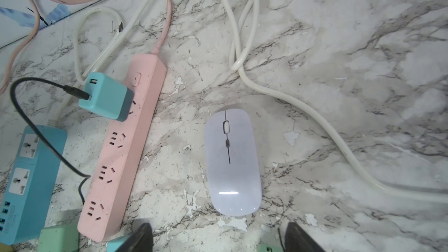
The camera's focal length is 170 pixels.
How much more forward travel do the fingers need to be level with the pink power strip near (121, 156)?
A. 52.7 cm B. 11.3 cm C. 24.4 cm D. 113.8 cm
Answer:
B
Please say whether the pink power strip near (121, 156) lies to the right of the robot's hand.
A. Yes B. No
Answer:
B
